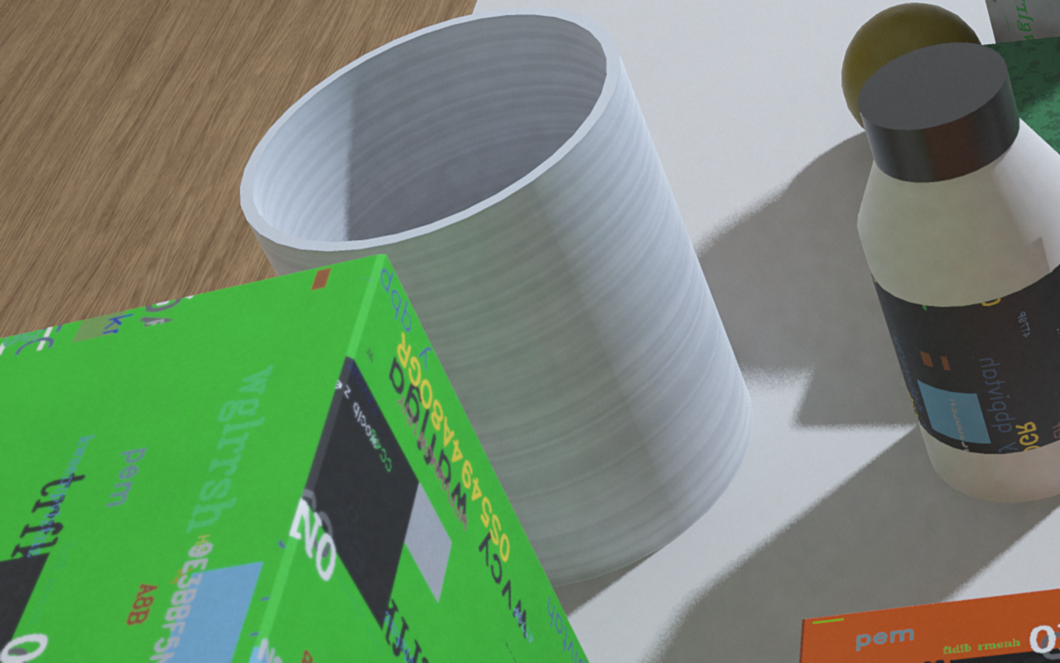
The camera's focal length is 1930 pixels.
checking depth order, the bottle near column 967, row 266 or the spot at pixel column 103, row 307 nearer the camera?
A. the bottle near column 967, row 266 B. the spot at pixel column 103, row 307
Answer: A. the bottle near column 967, row 266
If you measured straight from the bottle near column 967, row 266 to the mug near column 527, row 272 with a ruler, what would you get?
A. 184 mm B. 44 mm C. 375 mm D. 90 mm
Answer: D. 90 mm
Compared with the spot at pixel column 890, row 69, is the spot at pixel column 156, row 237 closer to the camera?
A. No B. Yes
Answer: A. No
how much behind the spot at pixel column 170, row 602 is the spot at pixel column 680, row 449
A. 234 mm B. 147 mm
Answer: A. 234 mm
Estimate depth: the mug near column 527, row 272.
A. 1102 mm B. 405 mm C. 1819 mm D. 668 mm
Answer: B. 405 mm
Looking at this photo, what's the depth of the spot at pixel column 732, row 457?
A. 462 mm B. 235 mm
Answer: A. 462 mm
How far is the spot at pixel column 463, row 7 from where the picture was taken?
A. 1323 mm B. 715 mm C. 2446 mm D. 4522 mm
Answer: C. 2446 mm
